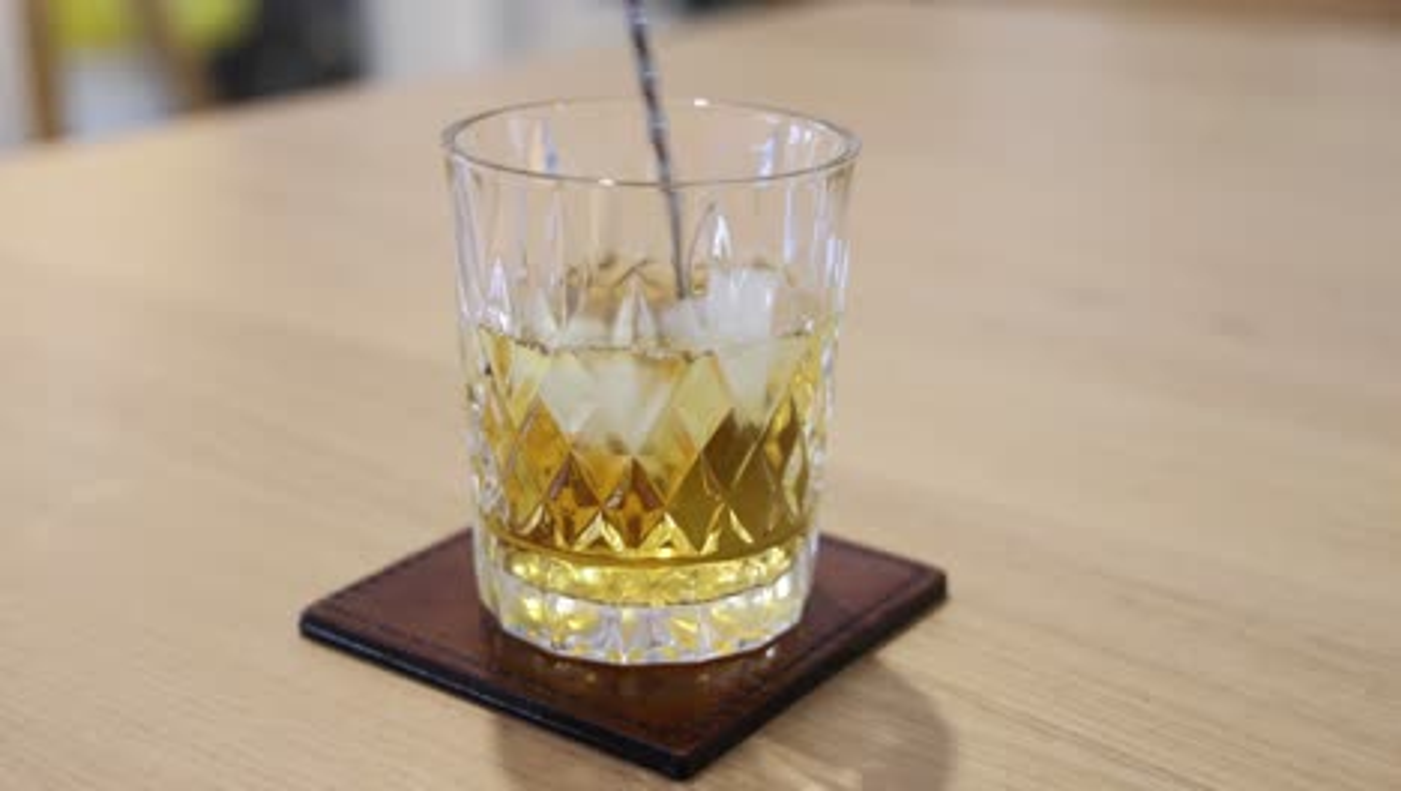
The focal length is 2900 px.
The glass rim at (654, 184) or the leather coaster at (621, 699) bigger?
leather coaster
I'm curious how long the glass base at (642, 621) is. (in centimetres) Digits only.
6.2
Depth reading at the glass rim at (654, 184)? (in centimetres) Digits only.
54.8
